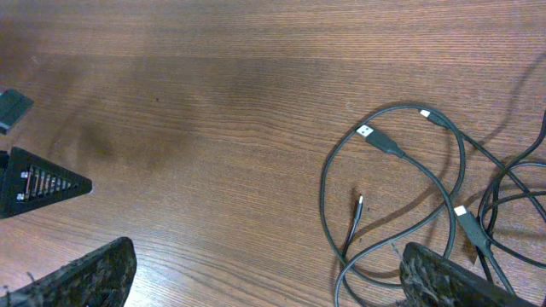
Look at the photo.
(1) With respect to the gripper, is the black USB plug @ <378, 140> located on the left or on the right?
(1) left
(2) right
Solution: 2
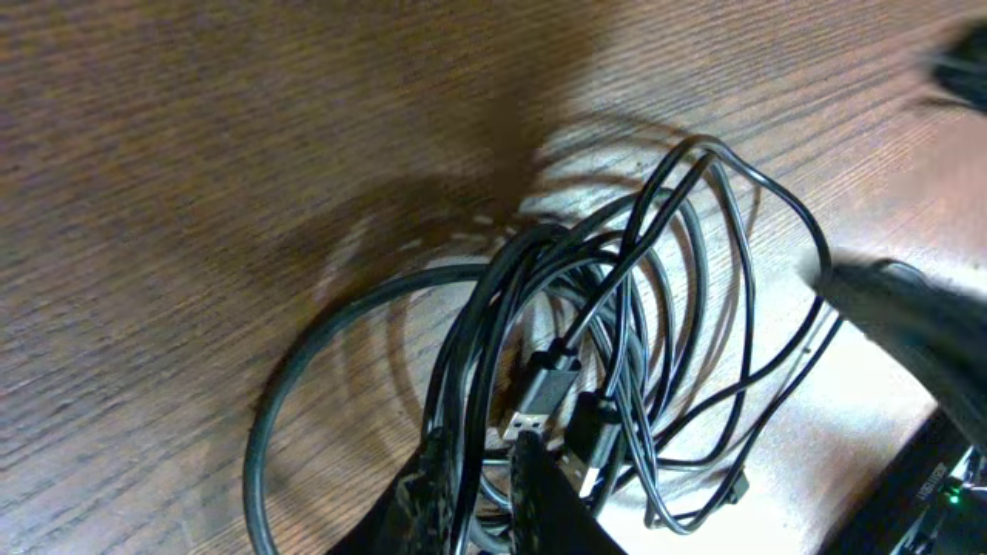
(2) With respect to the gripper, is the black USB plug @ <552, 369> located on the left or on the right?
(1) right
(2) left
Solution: 1
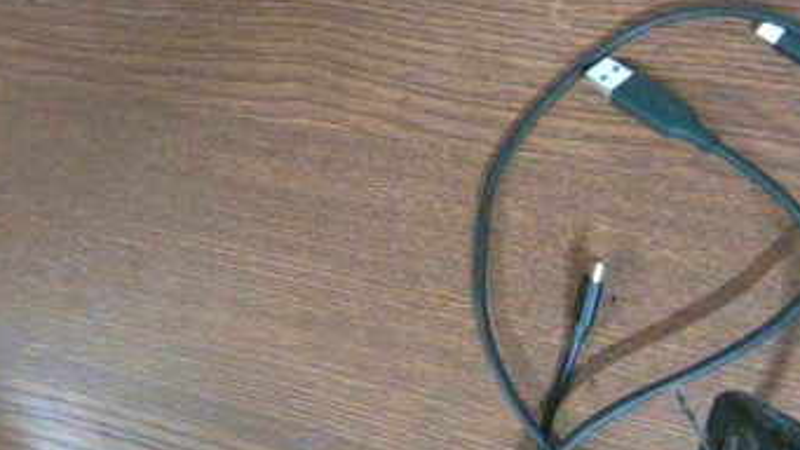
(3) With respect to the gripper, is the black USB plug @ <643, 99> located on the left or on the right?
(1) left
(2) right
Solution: 2
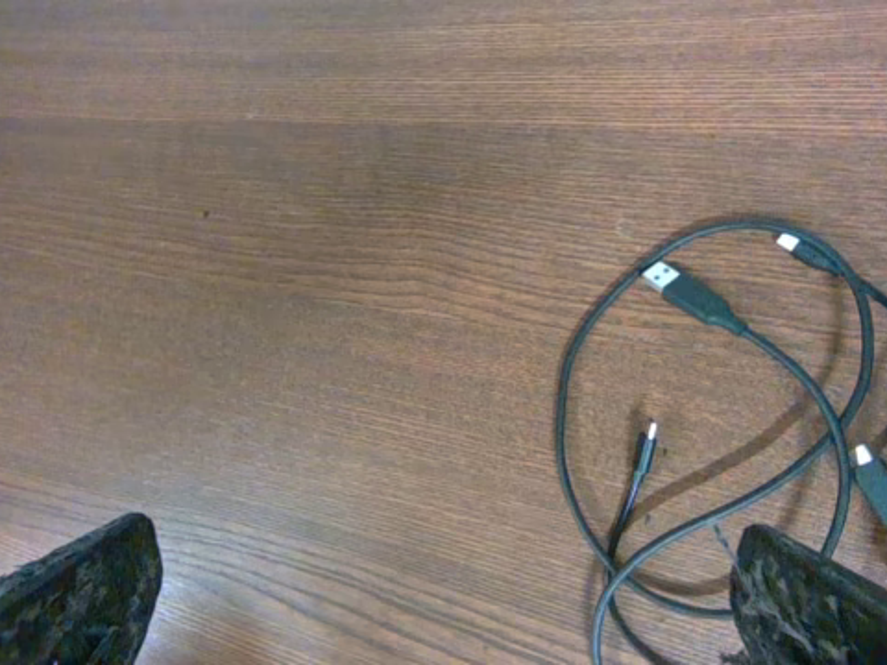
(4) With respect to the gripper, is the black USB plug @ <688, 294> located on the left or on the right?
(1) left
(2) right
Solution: 2
